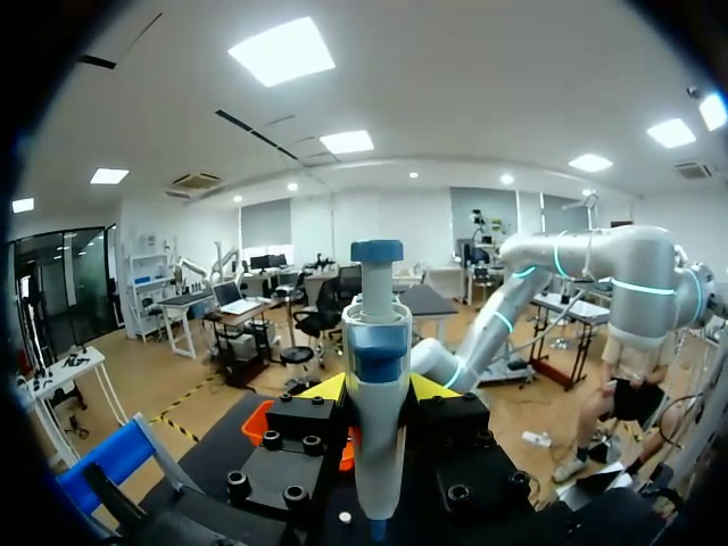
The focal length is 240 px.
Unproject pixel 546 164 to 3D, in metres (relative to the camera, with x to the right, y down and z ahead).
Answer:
(2.797, -1.967, 2.855)

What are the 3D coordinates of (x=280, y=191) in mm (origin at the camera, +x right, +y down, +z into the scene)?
(-1974, -1931, 4491)

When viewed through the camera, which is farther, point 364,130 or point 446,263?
point 446,263

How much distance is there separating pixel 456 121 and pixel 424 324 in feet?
9.222

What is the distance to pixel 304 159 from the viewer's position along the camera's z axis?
10.588 ft

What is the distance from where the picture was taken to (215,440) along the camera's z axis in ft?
1.565

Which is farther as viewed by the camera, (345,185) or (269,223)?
(269,223)

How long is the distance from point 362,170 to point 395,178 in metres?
0.805

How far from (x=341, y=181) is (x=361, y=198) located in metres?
0.757

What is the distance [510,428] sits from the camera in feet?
4.317

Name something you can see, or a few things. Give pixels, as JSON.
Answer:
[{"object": "pipette", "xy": [379, 340]}]

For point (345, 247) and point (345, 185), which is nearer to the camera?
point (345, 185)

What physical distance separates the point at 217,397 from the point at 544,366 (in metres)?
3.186

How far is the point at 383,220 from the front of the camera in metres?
5.086

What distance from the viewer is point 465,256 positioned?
4.775 metres

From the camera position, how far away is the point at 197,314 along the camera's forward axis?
4.032 m

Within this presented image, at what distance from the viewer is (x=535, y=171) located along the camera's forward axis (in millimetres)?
3062

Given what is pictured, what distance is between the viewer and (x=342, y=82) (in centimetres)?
143.8
